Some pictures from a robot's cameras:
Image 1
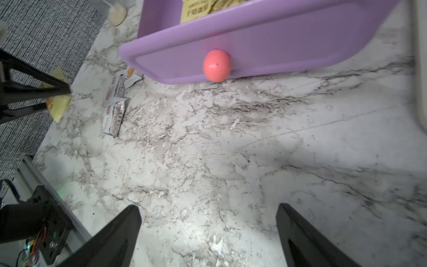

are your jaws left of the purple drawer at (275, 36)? yes
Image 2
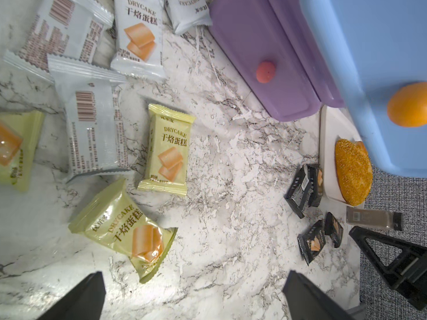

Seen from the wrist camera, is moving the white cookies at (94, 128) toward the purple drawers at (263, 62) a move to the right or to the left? right
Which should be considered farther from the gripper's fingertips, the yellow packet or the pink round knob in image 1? the yellow packet
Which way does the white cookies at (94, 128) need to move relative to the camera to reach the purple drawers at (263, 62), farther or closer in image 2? farther
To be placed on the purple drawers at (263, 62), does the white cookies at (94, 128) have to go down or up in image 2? up
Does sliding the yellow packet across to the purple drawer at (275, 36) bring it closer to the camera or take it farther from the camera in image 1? closer
